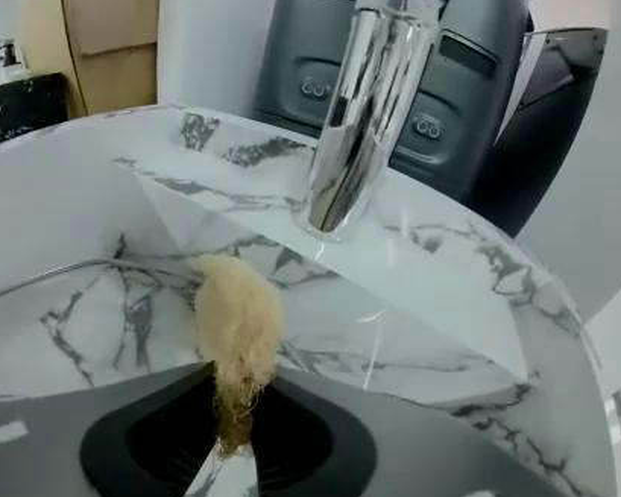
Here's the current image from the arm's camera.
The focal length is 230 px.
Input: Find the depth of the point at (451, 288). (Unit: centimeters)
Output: 16.5 cm
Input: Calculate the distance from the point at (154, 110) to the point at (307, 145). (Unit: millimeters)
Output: 163 mm
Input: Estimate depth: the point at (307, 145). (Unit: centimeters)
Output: 18.0 cm
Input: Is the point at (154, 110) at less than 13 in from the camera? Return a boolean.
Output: true
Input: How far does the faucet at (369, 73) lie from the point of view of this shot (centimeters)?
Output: 10.3 cm
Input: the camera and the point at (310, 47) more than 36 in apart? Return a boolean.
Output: false
